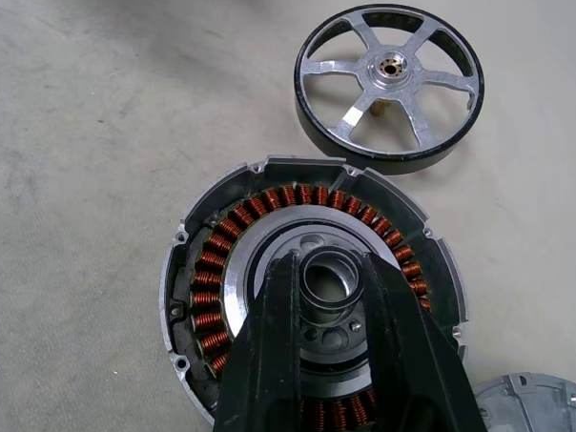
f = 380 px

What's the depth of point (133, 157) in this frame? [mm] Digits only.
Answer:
140
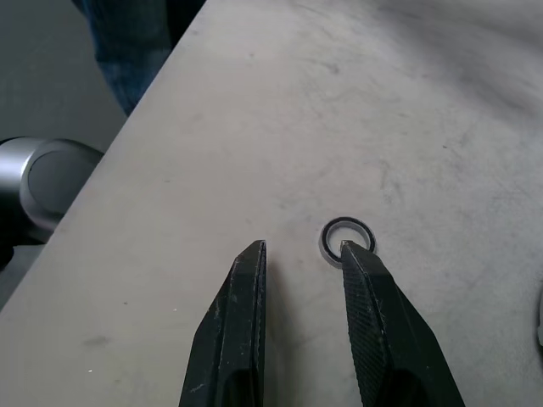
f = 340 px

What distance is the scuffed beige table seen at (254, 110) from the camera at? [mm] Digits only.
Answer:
149
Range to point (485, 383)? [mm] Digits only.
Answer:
99
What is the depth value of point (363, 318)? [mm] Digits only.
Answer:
76
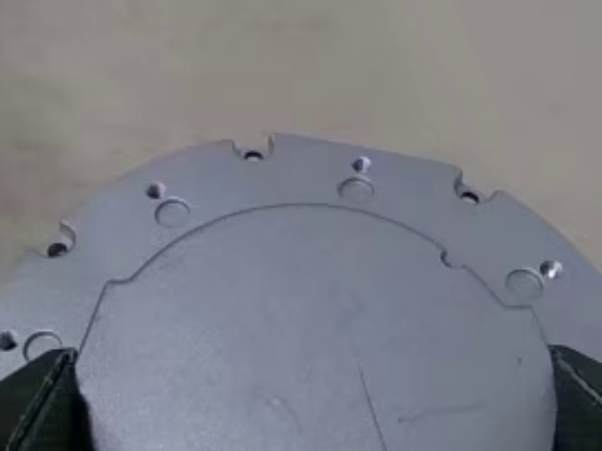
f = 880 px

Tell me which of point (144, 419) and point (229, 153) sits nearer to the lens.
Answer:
point (144, 419)
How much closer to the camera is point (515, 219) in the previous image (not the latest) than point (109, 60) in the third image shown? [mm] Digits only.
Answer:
36
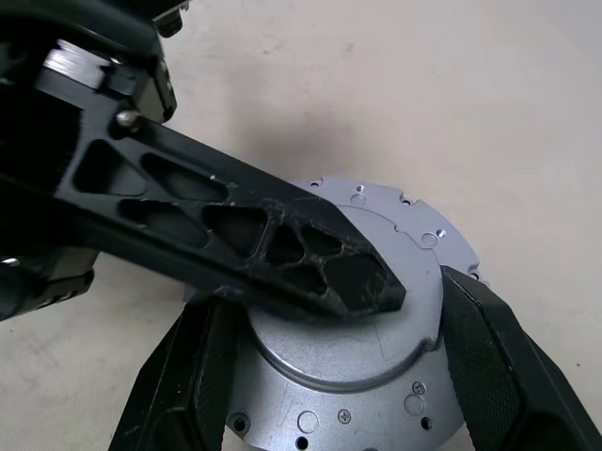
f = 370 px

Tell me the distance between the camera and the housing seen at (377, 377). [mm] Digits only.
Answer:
82
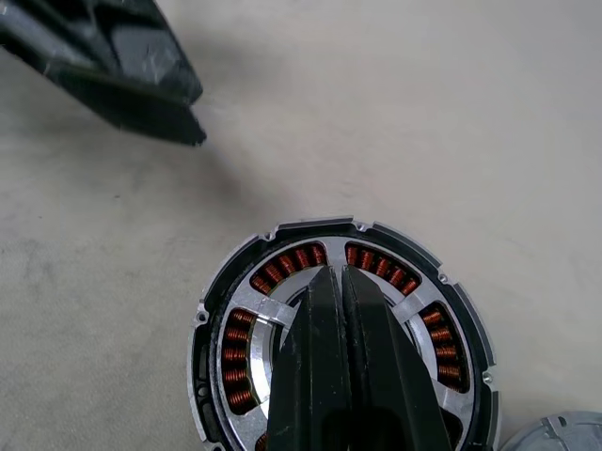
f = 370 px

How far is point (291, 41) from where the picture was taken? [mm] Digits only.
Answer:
215
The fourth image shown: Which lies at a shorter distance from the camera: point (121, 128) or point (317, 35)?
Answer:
point (121, 128)
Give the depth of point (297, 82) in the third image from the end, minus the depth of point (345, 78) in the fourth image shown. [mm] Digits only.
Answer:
-27
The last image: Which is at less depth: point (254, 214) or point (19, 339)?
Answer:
point (19, 339)
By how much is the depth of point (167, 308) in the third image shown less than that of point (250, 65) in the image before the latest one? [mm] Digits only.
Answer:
96
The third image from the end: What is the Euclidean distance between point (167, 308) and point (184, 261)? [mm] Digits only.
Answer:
7
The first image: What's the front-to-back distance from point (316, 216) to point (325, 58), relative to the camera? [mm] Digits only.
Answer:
64
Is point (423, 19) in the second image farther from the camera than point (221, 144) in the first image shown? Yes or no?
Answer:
yes
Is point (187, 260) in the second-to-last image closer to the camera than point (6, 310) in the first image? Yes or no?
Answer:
yes
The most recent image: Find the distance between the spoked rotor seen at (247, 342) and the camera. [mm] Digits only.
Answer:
97
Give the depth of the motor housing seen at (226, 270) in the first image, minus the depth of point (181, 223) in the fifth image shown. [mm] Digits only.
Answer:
-34
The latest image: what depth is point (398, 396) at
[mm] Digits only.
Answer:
60
